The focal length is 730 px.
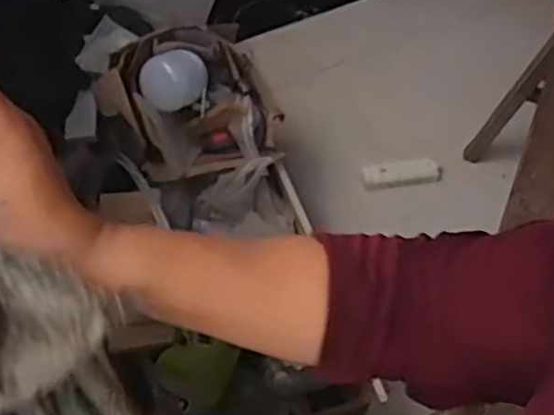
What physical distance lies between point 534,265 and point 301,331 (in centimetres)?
14.0

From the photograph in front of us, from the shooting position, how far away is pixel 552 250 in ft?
1.054

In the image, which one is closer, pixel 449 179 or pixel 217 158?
pixel 217 158

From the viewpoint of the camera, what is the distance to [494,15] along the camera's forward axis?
2200mm

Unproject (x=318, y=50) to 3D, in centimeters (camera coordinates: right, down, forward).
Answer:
(11.8, -43.2, 203.6)

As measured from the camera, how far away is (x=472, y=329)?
359 mm

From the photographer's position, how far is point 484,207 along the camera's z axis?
170.0 cm

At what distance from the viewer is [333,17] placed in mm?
2036

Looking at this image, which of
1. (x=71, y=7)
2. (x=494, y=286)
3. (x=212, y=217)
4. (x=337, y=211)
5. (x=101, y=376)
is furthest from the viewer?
(x=337, y=211)

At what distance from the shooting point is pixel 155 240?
1.251ft

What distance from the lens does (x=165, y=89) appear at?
4.291ft

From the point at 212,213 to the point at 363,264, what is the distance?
0.890m

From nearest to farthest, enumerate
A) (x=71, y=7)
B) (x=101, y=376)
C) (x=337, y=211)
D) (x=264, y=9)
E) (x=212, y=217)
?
(x=101, y=376) → (x=212, y=217) → (x=71, y=7) → (x=337, y=211) → (x=264, y=9)

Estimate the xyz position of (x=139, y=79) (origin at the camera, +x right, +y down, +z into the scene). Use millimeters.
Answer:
(-231, -214, 1271)

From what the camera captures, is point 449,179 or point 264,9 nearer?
point 449,179

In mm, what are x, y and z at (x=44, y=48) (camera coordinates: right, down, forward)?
(-422, -289, 1393)

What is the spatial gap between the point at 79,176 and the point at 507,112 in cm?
95.0

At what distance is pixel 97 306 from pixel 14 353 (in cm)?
4.9

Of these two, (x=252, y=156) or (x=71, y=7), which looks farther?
(x=71, y=7)

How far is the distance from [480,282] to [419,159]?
1384 mm

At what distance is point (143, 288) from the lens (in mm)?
375

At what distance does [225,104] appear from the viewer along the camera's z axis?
1283 millimetres

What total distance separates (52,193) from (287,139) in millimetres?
1325
